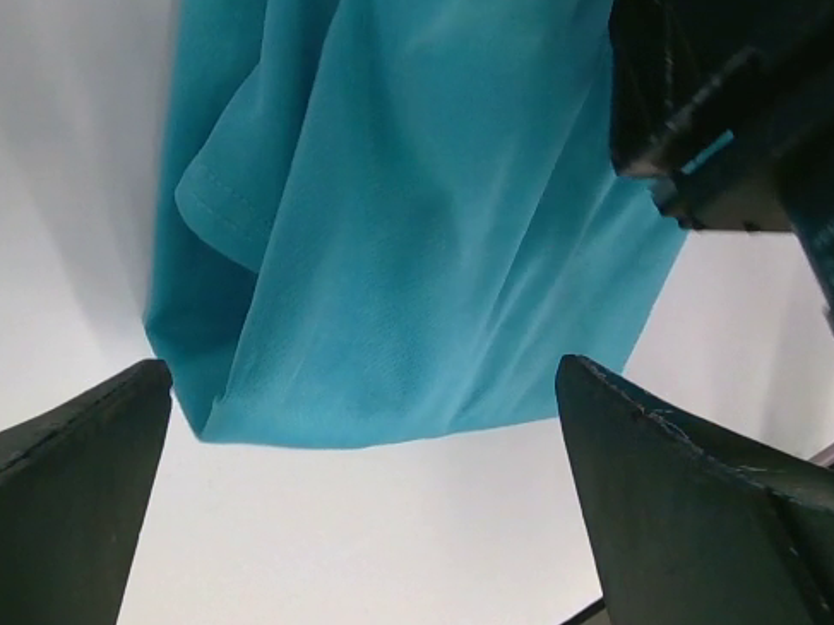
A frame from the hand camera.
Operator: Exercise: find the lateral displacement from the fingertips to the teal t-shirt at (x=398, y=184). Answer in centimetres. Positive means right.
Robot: 1.2
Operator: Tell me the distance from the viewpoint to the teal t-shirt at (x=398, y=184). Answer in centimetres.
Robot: 17.3
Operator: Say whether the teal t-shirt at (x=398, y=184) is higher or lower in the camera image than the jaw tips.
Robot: higher
